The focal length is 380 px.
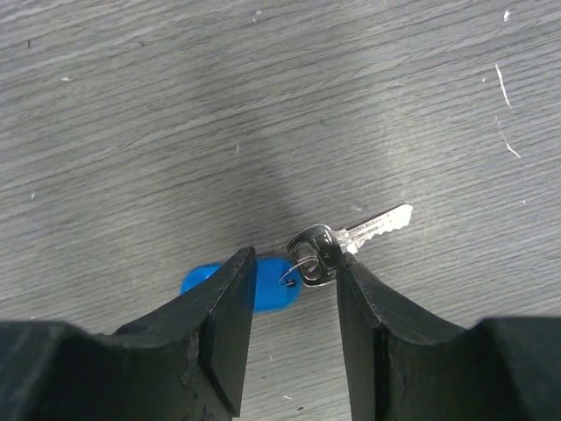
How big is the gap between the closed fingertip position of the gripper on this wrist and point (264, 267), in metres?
0.01

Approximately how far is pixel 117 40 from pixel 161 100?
25 millimetres

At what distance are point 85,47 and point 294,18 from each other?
2.98 inches

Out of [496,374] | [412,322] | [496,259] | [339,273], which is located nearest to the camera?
[496,374]

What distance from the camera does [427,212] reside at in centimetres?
15.2

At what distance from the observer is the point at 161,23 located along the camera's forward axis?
13.8cm

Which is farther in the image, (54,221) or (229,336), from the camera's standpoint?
(54,221)

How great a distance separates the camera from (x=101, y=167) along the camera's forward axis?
14.7 cm

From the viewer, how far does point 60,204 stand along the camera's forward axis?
0.15 meters

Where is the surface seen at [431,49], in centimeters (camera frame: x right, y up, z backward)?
(5.7, 6.1, -14.0)

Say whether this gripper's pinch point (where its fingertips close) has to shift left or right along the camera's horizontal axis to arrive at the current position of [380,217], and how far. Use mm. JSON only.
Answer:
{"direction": "right", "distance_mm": 35}

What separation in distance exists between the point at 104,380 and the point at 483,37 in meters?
0.16

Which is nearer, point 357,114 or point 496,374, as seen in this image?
point 496,374

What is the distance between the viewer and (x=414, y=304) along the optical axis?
89mm

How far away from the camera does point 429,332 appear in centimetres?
6.9

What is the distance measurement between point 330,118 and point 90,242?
0.10 metres

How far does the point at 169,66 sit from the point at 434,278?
0.442 feet

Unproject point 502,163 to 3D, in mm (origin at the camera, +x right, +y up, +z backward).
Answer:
(91, 19, -149)

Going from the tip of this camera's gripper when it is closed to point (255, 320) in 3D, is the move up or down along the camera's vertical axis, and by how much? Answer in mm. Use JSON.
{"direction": "down", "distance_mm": 26}

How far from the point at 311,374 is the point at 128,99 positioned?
0.14m

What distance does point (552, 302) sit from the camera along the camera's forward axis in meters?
0.16

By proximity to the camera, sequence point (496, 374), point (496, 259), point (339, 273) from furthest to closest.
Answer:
point (496, 259), point (339, 273), point (496, 374)

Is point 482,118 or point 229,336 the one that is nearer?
point 229,336

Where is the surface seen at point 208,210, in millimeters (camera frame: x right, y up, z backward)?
(-28, 0, -151)

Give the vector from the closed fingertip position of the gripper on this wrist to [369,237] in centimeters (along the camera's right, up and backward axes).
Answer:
(3.1, 0.9, -0.5)

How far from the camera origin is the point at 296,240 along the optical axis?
0.15m

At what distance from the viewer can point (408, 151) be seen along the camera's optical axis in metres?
0.15
